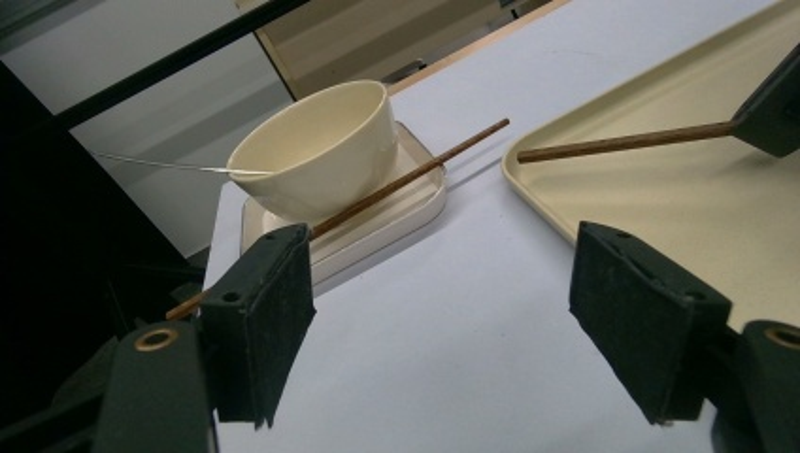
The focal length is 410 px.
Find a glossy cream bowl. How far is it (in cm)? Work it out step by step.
Position in the image: (329, 161)
Endpoints: (253, 195), (392, 112)
Size in pixels = √((392 - 253)² + (195 - 112)²) = 162 px
Real size ≈ 10.2 cm
Depth = focal length · real size / size in pixels = 410 · 10.2 / 162 = 25.8 cm
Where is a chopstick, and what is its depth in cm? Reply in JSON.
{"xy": [348, 212], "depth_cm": 25.9}
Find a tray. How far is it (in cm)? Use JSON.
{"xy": [700, 195], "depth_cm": 19.2}
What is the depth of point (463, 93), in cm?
38.6
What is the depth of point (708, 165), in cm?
20.3
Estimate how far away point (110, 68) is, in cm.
119.5
